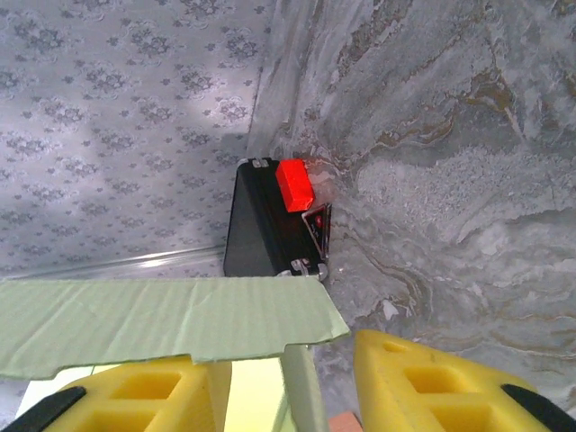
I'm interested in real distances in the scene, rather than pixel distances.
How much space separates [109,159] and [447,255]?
58.0 cm

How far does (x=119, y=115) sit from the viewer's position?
55.4 centimetres

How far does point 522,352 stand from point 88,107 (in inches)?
23.58

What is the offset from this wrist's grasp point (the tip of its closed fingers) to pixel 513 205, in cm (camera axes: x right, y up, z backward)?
(12.7, 4.2, -10.6)

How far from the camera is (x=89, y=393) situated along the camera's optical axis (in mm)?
63

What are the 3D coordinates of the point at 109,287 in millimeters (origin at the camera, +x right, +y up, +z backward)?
(-46, -18, -89)

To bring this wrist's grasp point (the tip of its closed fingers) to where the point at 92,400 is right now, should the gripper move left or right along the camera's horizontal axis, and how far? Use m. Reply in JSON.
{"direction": "left", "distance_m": 0.035}

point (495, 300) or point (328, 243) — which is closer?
point (495, 300)

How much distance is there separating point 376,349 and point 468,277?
0.614 feet

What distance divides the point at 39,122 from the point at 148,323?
0.586 m

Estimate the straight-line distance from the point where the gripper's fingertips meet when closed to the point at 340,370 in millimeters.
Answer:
375

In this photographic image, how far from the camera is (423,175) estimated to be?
26.1 cm

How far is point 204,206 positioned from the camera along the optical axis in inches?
31.66

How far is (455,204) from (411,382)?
0.192 m

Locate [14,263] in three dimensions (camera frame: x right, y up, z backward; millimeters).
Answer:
(-593, -101, -752)

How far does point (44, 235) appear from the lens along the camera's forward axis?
2.344 feet

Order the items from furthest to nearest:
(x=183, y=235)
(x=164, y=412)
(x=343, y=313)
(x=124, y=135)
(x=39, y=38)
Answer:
(x=183, y=235), (x=124, y=135), (x=39, y=38), (x=343, y=313), (x=164, y=412)

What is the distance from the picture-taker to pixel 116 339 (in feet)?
0.243

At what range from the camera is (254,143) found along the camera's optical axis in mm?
637

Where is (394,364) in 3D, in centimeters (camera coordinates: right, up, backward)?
(2.1, -3.0, -7.1)

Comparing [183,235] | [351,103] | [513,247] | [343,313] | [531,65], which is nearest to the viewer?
[531,65]

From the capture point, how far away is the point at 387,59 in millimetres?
282

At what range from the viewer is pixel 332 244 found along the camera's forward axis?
1.339 ft

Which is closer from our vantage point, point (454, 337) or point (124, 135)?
point (454, 337)

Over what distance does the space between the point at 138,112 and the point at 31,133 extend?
0.159m

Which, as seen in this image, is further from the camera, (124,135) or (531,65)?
(124,135)

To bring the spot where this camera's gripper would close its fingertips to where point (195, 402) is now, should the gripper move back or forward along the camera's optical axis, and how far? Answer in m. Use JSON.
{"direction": "back", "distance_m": 0.029}
